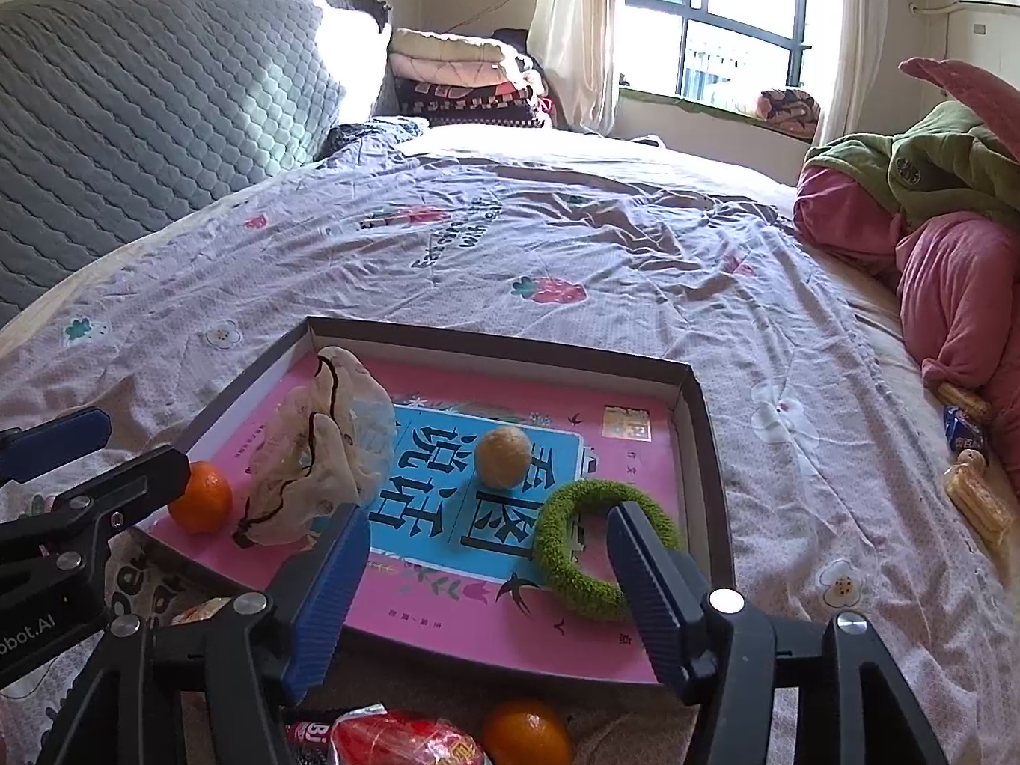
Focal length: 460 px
Suppose someone pokes the crumpled plastic bag @ x=321, y=459 so it slides right in the picture; does it go away from the centre or toward the centre of the frame?
Toward the centre.

After mirroring the image left-to-right, is the shallow grey box @ x=710, y=467 on the right or left side?
Left.

Suppose the crumpled plastic bag @ x=321, y=459 gets nudged to the right in the picture; would it end up more centred?
Yes.

